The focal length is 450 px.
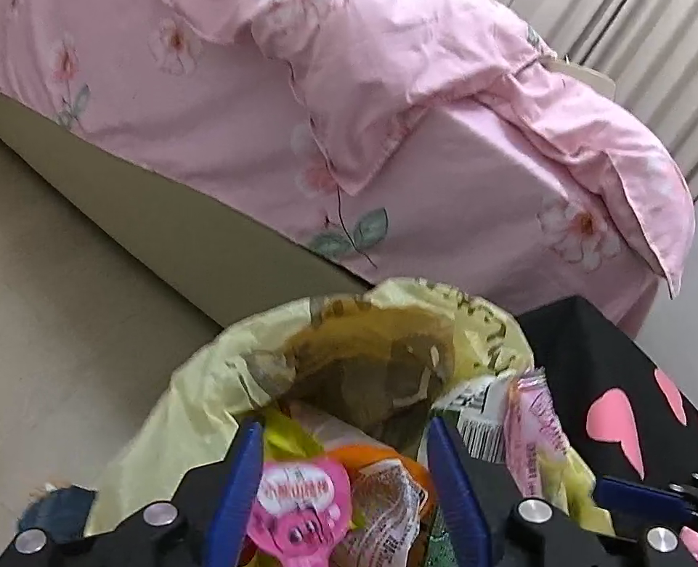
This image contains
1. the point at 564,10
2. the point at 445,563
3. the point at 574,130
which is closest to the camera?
the point at 445,563

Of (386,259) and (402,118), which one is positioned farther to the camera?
(386,259)

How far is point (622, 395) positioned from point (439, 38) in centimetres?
42.8

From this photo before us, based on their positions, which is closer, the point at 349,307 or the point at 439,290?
the point at 349,307

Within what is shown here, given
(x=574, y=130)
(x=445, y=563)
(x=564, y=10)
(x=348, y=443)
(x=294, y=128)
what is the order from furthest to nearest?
1. (x=564, y=10)
2. (x=294, y=128)
3. (x=574, y=130)
4. (x=348, y=443)
5. (x=445, y=563)

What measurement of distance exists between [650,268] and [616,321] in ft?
0.325

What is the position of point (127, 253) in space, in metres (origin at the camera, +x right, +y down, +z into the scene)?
(-0.470, -0.072, 0.868)

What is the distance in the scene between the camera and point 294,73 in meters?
0.452

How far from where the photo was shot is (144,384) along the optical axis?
2.295ft

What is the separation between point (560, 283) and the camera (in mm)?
517

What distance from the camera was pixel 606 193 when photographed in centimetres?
45.5

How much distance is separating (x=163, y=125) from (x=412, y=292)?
0.586 m

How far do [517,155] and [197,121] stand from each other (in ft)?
1.475

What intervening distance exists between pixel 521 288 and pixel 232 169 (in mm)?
436

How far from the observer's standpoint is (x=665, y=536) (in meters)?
0.058

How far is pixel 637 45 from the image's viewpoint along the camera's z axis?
1598 mm

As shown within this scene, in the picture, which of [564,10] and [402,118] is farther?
[564,10]

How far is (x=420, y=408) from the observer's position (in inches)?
9.47

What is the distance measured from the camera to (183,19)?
0.540 m

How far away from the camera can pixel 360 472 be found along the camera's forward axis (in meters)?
0.188

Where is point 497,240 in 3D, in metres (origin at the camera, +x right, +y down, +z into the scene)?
(0.183, -0.055, 0.527)

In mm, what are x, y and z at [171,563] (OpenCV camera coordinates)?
(-31, 49, 62)

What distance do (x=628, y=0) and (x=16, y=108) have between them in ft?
8.002
